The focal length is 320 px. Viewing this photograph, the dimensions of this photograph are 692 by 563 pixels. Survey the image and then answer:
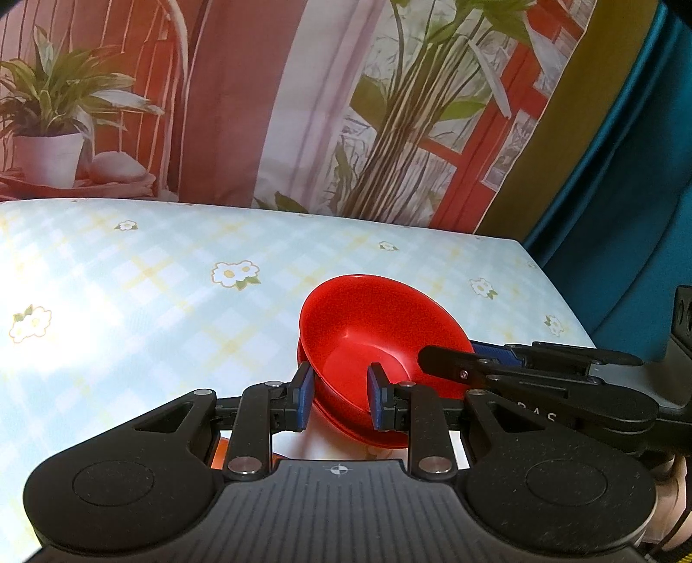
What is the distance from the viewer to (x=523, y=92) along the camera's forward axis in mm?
365

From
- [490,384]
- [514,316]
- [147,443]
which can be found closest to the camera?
[147,443]

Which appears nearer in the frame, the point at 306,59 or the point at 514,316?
the point at 306,59

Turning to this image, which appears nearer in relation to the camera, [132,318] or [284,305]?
[132,318]

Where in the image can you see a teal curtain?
(627, 173)

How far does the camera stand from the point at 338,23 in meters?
0.28

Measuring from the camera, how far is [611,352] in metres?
0.17

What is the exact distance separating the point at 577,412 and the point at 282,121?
1.368 ft

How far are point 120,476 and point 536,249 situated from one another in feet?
2.72

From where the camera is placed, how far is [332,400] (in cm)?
14.6

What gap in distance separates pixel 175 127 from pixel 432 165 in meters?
0.37

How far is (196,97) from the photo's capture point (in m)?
0.32

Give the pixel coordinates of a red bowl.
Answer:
(368,329)

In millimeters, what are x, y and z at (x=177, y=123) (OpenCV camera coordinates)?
(-207, -216, 336)

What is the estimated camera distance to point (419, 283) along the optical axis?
1.217ft

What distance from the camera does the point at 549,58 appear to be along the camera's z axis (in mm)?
316

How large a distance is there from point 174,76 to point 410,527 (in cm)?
43.5

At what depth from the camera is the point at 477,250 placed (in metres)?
0.48

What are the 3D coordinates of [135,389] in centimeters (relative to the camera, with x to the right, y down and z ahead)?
(-14.3, 6.8, 18.7)
